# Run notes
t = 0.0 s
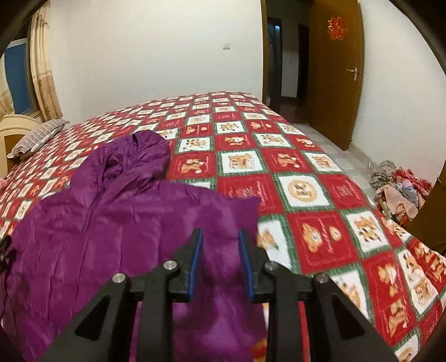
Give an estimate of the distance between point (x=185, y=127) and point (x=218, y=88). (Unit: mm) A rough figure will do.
1586 millimeters
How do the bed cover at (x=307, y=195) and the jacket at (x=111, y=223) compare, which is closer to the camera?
The jacket
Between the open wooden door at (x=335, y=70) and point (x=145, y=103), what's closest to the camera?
Point (x=145, y=103)
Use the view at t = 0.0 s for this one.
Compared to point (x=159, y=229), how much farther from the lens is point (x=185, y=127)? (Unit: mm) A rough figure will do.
318 millimeters
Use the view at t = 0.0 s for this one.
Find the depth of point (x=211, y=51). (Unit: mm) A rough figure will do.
1435 millimeters
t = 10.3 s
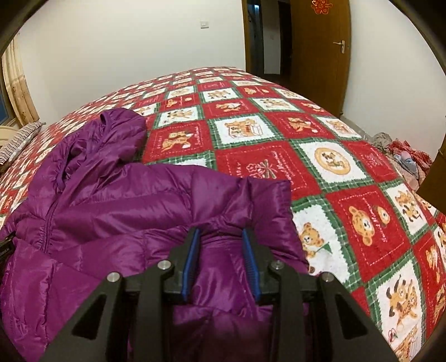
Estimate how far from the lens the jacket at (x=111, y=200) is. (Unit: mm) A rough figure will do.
126 millimeters
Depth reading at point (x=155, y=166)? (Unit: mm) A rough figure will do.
156 millimeters
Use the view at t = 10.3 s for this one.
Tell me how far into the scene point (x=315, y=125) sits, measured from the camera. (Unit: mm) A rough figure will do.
237 millimeters
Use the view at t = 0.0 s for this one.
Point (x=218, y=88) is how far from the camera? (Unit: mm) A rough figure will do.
1743 millimeters
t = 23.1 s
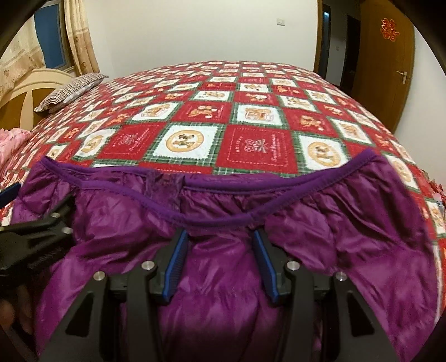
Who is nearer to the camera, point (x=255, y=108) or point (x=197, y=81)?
Point (x=255, y=108)
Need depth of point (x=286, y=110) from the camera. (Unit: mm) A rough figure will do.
285 millimeters
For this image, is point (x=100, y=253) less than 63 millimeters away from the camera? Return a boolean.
False
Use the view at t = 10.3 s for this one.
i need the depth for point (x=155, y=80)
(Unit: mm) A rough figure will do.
753 millimeters
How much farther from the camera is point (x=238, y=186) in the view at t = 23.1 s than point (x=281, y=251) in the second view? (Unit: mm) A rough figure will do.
24 millimeters
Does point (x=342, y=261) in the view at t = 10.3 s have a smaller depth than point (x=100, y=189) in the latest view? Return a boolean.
True
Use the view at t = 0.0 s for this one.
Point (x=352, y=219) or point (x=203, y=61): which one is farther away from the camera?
Point (x=203, y=61)
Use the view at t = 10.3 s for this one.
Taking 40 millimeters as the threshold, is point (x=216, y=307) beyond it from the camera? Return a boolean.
True
